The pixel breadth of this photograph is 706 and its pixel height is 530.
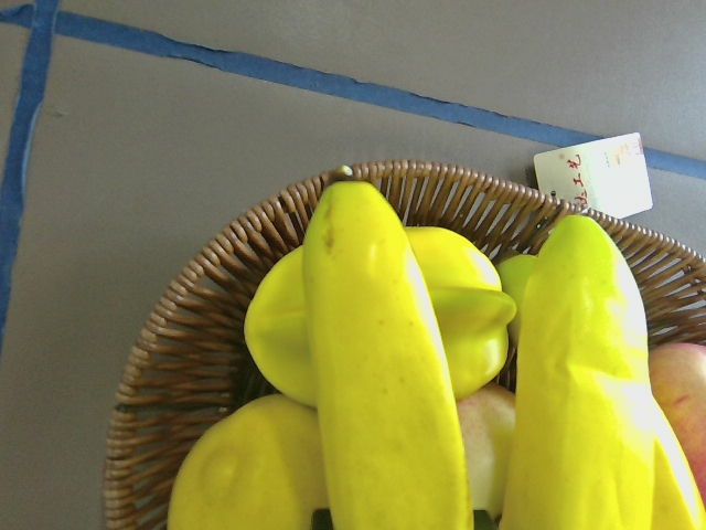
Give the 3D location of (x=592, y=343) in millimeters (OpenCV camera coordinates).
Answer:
(73, 25, 156)

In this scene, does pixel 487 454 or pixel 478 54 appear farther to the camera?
pixel 478 54

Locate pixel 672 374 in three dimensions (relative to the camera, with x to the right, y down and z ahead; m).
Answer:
(0.135, 0.047, 0.216)

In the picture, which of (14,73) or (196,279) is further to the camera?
(14,73)

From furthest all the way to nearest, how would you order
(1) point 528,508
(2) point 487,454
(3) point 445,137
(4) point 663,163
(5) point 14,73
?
(4) point 663,163, (3) point 445,137, (5) point 14,73, (2) point 487,454, (1) point 528,508

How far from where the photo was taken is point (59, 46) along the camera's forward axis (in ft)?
0.689

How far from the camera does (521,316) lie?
19.1cm

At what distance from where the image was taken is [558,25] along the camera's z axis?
10.53 inches

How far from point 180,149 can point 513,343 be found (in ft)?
0.529

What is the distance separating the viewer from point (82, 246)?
0.213m

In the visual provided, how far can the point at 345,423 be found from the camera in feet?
0.417

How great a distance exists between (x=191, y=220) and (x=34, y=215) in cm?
6.1

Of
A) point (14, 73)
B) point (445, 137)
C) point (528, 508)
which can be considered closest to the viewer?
point (528, 508)

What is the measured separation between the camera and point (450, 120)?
253mm

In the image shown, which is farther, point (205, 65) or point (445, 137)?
point (445, 137)

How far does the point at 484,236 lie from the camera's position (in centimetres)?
22.8

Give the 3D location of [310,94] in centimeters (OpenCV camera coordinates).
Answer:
(-2.0, -7.8, 23.6)

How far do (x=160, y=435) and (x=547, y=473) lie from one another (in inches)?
5.38

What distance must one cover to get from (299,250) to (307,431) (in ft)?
0.210

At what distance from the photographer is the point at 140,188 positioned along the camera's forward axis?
0.716 ft

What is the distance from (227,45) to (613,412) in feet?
0.681

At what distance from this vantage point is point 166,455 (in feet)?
0.637

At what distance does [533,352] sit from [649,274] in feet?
0.392
